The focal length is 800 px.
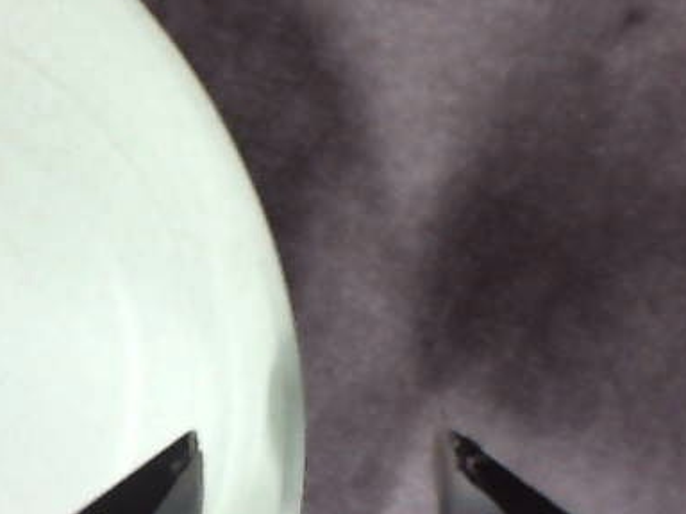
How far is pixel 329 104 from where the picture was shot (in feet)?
0.461

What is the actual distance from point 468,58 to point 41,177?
0.262 feet

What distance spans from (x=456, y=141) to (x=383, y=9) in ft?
0.081

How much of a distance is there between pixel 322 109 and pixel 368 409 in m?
0.055

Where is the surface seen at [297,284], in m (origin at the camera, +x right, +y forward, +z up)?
(-0.008, 0.148, -0.005)

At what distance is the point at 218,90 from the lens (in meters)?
0.146

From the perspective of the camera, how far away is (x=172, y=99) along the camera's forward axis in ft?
0.429

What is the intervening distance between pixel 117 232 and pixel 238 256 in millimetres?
29

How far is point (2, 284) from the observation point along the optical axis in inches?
6.14

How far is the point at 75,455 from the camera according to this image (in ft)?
0.518

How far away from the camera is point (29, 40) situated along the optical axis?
0.463 feet

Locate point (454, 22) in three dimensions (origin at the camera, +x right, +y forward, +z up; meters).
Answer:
(0.018, 0.133, 0.038)

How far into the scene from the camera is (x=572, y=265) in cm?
13.3

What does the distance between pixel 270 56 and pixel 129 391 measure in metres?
0.068

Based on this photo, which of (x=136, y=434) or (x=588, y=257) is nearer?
(x=588, y=257)

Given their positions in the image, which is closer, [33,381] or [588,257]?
[588,257]

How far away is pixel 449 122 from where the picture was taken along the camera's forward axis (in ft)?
0.443

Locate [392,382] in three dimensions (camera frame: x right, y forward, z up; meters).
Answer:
(0.009, 0.145, -0.023)

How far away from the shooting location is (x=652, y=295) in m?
0.130

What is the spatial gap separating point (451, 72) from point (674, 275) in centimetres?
4.8
